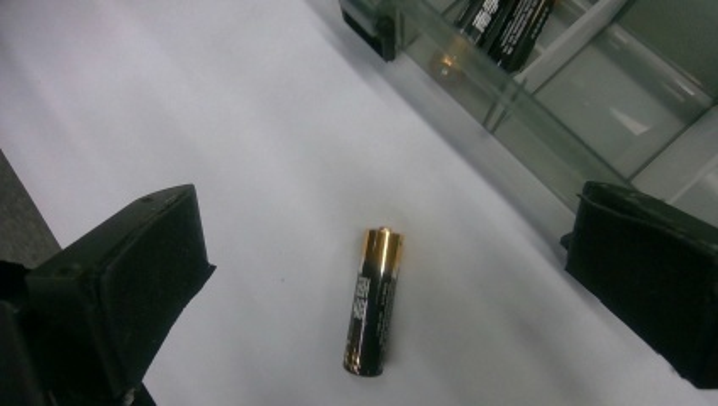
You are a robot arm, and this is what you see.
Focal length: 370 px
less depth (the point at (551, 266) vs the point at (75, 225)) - The point at (551, 266).
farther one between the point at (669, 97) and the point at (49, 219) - The point at (49, 219).
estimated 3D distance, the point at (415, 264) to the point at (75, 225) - 14.5 cm.
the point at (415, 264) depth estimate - 13.5 cm.
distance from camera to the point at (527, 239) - 13.0 cm.
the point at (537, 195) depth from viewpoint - 13.2 cm.
